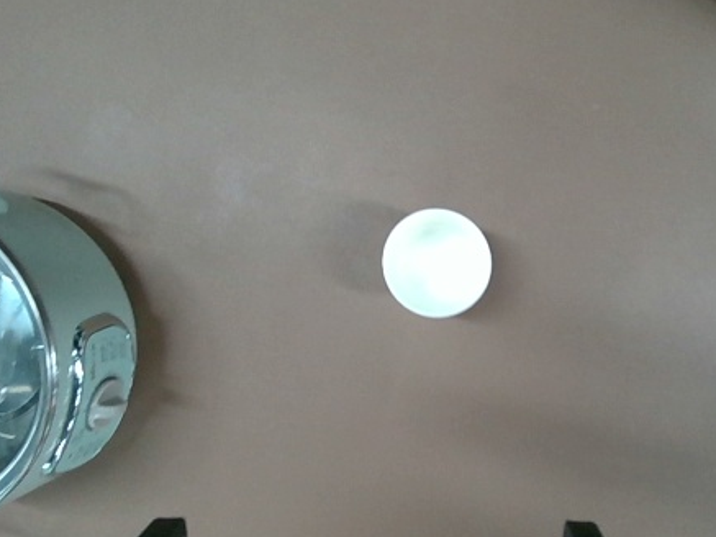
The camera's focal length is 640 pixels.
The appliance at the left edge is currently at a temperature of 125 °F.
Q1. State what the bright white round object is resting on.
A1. a plain brownish-grey surface

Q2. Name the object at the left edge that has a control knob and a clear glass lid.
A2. a slow cooker

Q3. camera to the spot at pixel [367, 59] distance pls
Use centimetres.
A3. approximately 53.6 cm

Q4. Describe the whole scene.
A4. A plain brownish-grey surface is seen from above, with a bright white round object a little right of the middle. A pale appliance with a glass lid and a knob is partly in view at the left edge. Two dark tips, likely the gripper's, show along the bottom edge.

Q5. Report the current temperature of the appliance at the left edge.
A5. 125 °F

